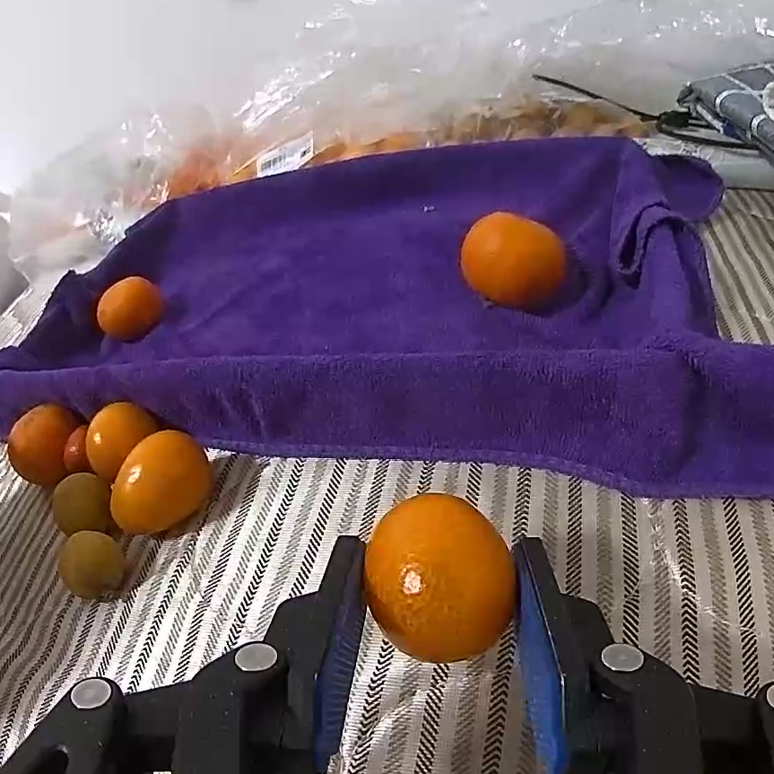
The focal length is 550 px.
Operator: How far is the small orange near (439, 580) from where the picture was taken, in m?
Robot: 0.100
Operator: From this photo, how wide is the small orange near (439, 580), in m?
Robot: 0.030
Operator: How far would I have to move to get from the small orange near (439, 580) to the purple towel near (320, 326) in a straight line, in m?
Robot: 0.172
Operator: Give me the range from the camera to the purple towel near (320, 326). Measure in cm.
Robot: 24.7
